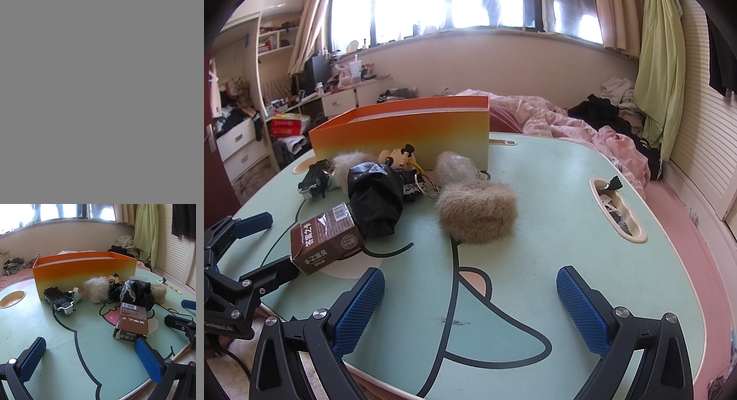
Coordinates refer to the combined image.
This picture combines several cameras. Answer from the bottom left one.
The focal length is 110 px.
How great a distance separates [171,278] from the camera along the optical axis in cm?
91.9

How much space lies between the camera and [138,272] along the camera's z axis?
0.377 meters

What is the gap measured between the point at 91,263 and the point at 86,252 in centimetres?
13.5

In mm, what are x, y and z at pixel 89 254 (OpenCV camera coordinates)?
(-23, -149, 307)

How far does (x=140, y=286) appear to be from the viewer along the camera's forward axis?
148 millimetres

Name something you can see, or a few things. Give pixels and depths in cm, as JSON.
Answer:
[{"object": "table", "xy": [4, 330], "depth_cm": 11.1}]

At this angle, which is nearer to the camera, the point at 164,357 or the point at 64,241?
the point at 164,357

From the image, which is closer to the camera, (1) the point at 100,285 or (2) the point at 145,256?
(1) the point at 100,285

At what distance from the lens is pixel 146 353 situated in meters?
0.082

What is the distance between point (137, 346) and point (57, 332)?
10.0 centimetres

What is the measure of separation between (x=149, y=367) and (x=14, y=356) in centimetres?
14.6

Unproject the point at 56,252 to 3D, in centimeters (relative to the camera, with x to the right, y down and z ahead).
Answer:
(-54.0, -66.7, 122.0)

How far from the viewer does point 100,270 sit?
0.691ft

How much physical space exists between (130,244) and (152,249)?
1.256 ft

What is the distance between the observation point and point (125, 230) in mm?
1258

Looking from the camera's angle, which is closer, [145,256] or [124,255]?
[124,255]

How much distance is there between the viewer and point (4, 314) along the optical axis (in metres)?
0.141

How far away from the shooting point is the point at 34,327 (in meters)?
0.127
